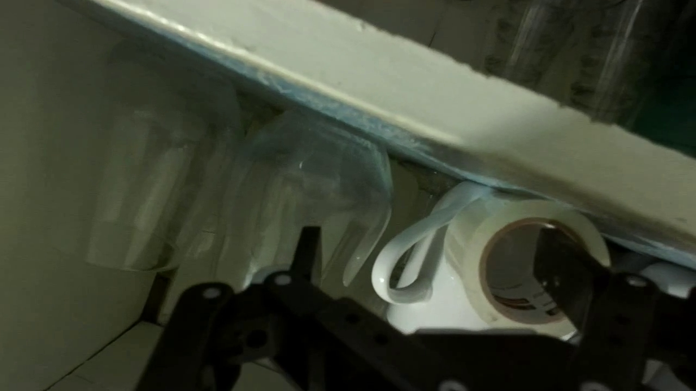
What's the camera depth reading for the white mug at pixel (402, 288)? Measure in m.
approx. 0.220 m

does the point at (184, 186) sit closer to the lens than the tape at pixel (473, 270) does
no

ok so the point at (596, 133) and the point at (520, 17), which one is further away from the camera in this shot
the point at (520, 17)

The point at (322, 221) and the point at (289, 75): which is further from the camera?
the point at (322, 221)

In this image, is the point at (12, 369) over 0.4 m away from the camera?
no

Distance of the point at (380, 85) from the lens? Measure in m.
approx. 0.112 m

